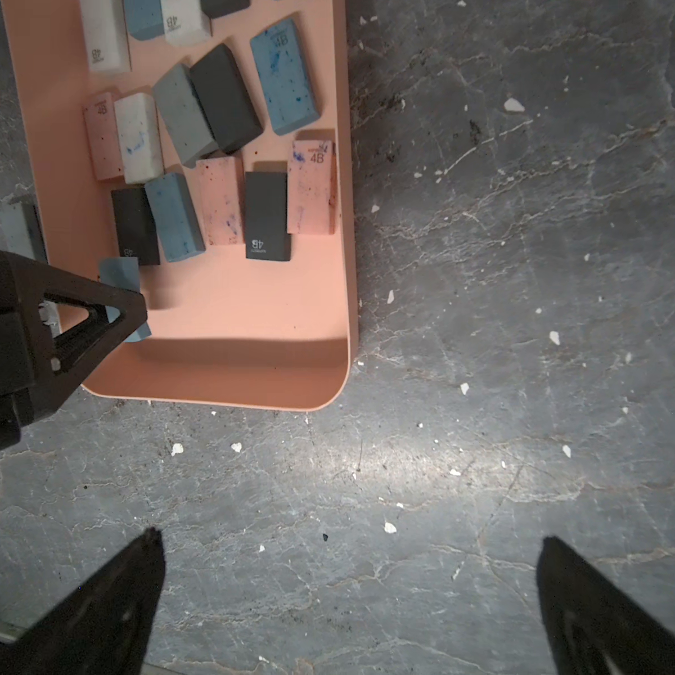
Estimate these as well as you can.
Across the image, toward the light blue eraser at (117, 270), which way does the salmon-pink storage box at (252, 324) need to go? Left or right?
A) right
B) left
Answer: B
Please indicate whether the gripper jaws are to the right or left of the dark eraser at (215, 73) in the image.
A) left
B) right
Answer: B
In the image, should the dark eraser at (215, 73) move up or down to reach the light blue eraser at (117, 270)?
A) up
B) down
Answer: B
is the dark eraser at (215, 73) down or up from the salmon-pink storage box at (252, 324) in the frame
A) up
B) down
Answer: A
